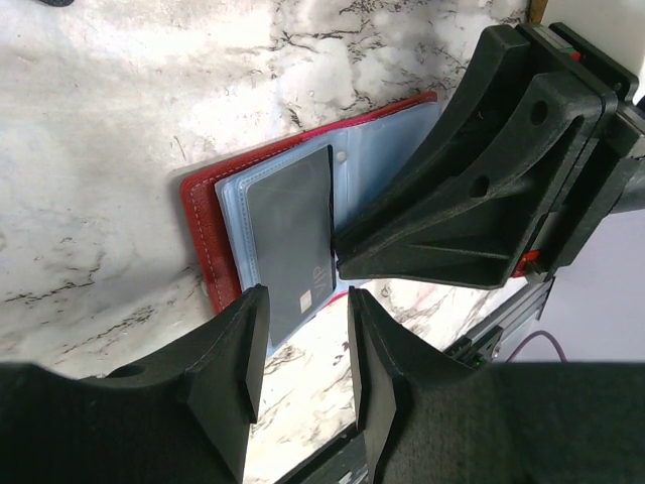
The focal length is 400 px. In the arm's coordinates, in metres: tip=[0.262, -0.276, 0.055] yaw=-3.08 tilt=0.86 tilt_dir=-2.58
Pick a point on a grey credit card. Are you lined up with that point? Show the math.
Grey credit card: pixel (289, 209)
Spot straight below the gripper: (260, 268)
Error right in the image ≈ 0.018 m
Error up in the image ≈ 0.021 m
Image right, in the arm's axes = (cos(yaw), sin(yaw)) = (cos(-3.08), sin(-3.08)) = (-0.998, -0.062)
Image up, in the arm's axes = (-sin(yaw), cos(yaw)) = (0.062, -0.998)
Move = error right · image right + error up · image up = 0.018 · (-0.998, -0.062) + 0.021 · (0.062, -0.998) = (-0.017, -0.022) m
Target = tip + move = (0.262, -0.276) + (-0.017, -0.022) = (0.245, -0.298) m
Distance to move = √((-0.017)² + (-0.022)²) = 0.028 m
Lined up (within 0.02 m)? 0.028 ≥ 0.02, so no
